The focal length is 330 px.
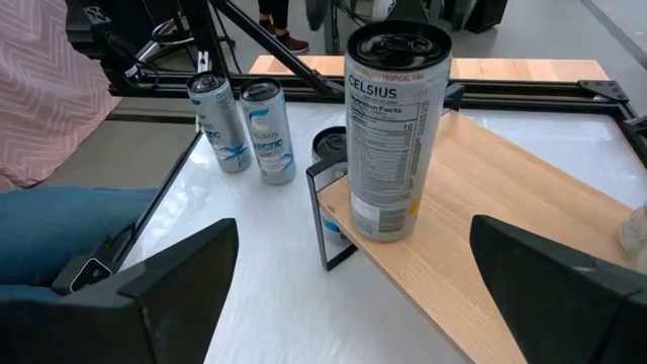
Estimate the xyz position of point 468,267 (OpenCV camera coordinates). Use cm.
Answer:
(11.2, 6.6, 24.9)

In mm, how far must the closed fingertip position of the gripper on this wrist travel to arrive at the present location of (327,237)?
304

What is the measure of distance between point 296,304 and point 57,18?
2430 mm

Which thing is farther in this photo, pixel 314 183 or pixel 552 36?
pixel 552 36

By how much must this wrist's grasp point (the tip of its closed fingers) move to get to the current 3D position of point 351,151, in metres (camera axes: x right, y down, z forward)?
(0.009, -0.038, 0.108)

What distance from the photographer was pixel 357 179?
227 mm

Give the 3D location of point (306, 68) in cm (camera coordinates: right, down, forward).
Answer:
(-2.8, -21.0, 61.4)

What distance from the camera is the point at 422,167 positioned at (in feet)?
0.704

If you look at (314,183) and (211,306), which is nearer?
(211,306)

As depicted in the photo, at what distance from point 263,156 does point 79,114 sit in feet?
7.166

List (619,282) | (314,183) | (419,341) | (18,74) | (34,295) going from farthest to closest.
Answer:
(18,74)
(34,295)
(419,341)
(314,183)
(619,282)

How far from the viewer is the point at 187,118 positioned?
2.053m

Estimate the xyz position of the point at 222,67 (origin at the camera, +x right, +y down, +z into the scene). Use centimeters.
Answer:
(-19.3, -22.1, 63.8)

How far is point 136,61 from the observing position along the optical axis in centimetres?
72.3

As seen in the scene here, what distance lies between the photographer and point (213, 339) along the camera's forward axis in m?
0.371

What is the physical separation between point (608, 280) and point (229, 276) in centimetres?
9.3

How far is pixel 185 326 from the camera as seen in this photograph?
7.6cm

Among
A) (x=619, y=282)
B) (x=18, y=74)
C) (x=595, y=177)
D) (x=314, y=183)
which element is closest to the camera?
(x=619, y=282)

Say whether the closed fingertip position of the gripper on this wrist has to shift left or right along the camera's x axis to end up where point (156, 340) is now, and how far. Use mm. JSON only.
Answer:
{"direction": "left", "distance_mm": 44}

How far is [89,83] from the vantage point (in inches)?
83.99

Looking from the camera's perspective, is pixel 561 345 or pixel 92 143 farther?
pixel 92 143

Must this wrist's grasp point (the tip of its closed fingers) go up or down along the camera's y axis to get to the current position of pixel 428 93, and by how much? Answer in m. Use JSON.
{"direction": "up", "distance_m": 0.064}

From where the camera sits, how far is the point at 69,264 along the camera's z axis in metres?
0.388

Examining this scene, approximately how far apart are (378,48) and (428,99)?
38 mm

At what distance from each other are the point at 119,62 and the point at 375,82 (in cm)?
71.5

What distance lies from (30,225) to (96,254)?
1.024 feet

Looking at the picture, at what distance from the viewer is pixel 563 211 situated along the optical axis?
0.901ft
